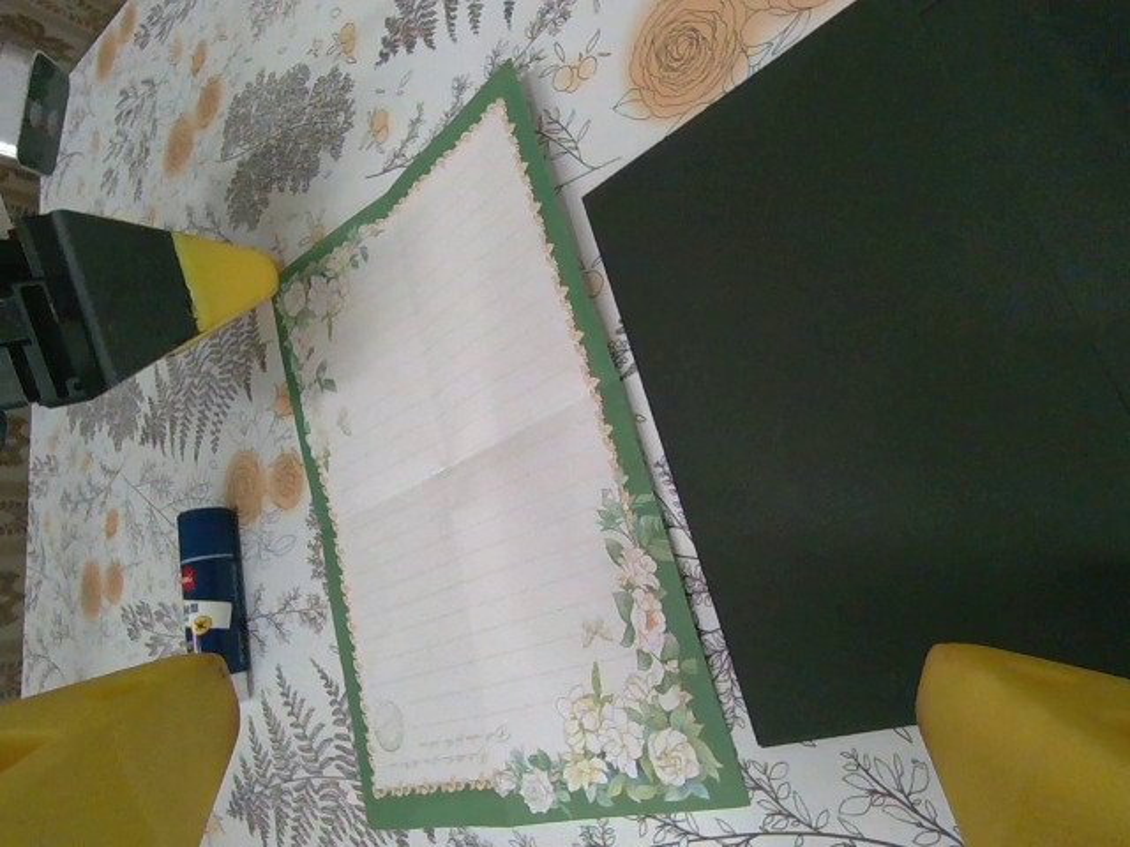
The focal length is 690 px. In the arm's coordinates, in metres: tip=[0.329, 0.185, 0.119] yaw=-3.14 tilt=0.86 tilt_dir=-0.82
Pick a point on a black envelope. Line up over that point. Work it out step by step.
Black envelope: pixel (883, 353)
Going straight down, the gripper lands at: (830, 607)
Offset right in the image ≈ 0.018 m
Offset up in the image ≈ 0.062 m
Image right, in the arm's axes = (cos(yaw), sin(yaw)) = (cos(-3.14), sin(-3.14)) = (-1.000, -0.002)
Image up, in the arm's axes = (-sin(yaw), cos(yaw)) = (0.002, -1.000)
Move = offset right · image right + offset up · image up = 0.018 · (-1.000, -0.002) + 0.062 · (0.002, -1.000) = (-0.018, -0.062) m
Target = tip + move = (0.329, 0.185) + (-0.018, -0.062) = (0.311, 0.123) m
Length of the move = √((-0.018)² + (-0.062)²) = 0.065 m
Lined up to begin with (within 0.02 m)? 0.065 ≥ 0.02, so no
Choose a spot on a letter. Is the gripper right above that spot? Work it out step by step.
Letter: pixel (468, 494)
Going straight down, the gripper lands at: (830, 607)
Offset right in the image ≈ -0.129 m
Offset up in the image ≈ 0.033 m
Image right, in the arm's axes = (cos(yaw), sin(yaw)) = (cos(-3.14), sin(-3.14)) = (-1.000, -0.002)
Image up, in the arm's axes = (-sin(yaw), cos(yaw)) = (0.002, -1.000)
Move = offset right · image right + offset up · image up = -0.129 · (-1.000, -0.002) + 0.033 · (0.002, -1.000) = (0.129, -0.033) m
Target = tip + move = (0.329, 0.185) + (0.129, -0.033) = (0.458, 0.152) m
Length of the move = √(0.129² + (-0.033)²) = 0.133 m
Lined up (within 0.02 m)? 0.133 ≥ 0.02, so no
